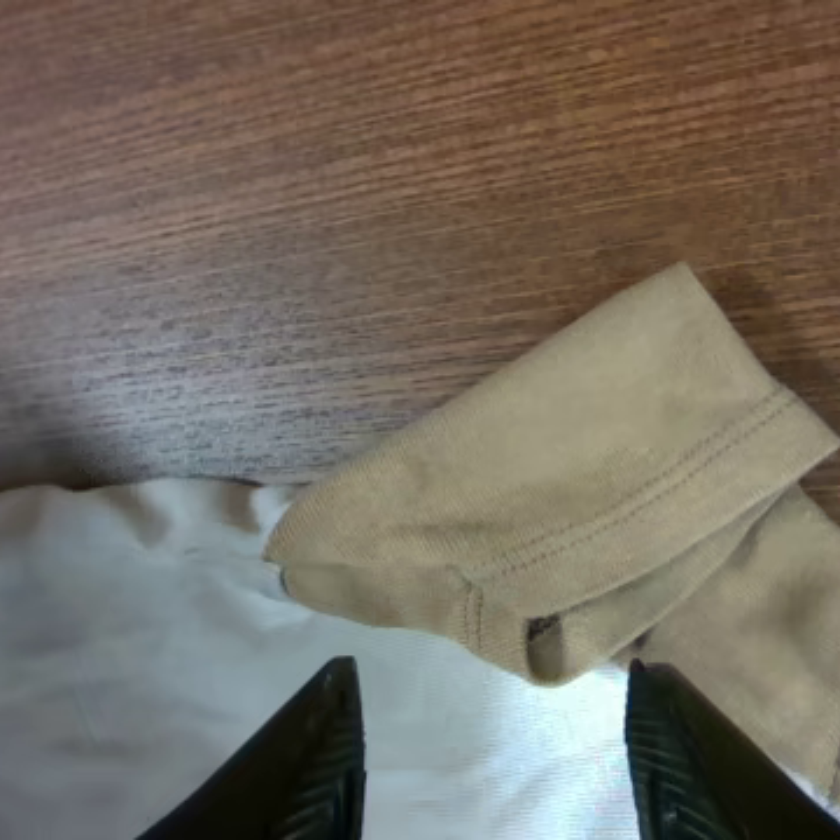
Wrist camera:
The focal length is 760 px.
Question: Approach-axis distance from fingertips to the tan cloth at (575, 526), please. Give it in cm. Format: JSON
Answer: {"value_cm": 4.9}

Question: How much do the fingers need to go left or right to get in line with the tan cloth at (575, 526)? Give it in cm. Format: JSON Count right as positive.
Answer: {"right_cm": 1.1}

